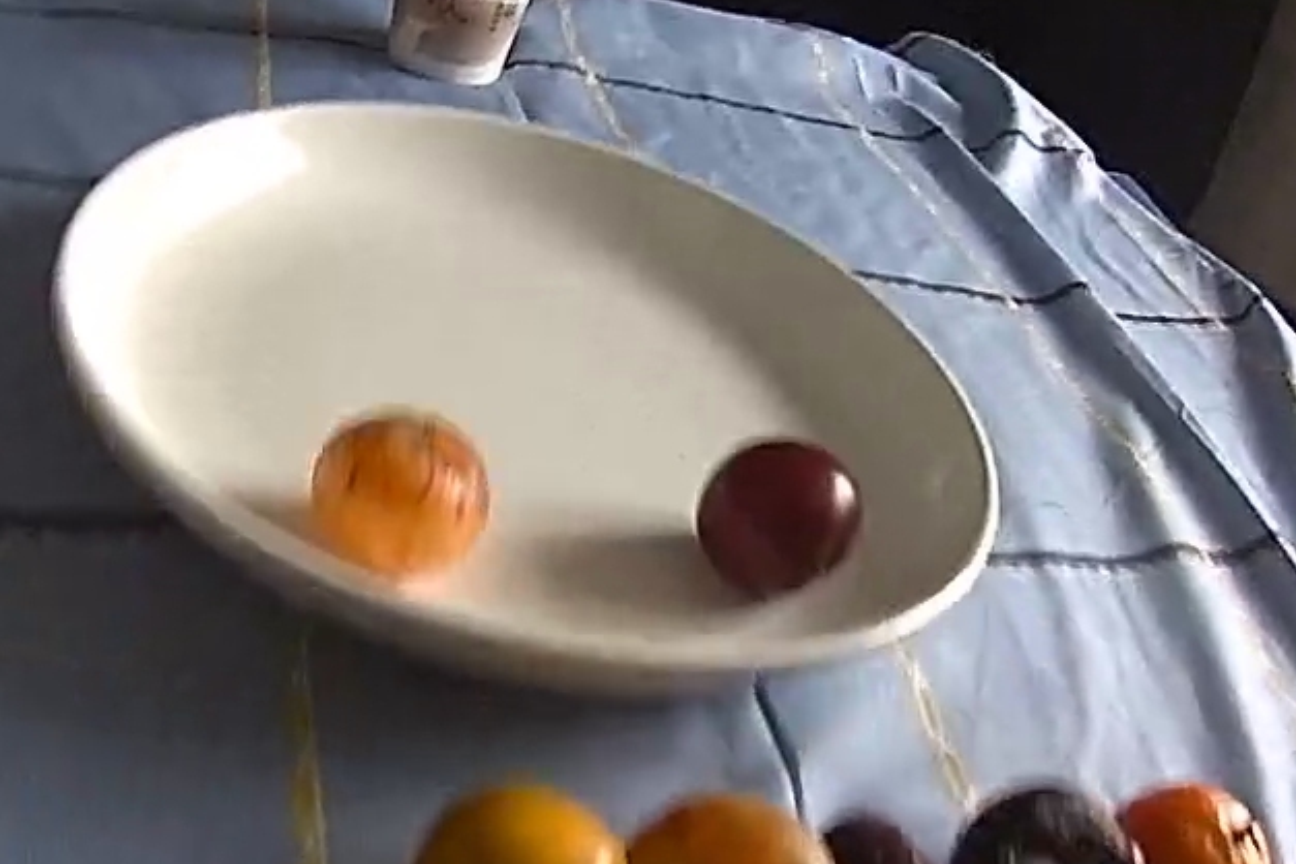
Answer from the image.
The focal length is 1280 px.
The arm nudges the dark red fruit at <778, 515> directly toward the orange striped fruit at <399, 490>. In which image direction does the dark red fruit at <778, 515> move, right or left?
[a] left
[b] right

[a] left

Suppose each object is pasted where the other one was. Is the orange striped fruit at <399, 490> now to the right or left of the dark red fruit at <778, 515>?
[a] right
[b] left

[a] right

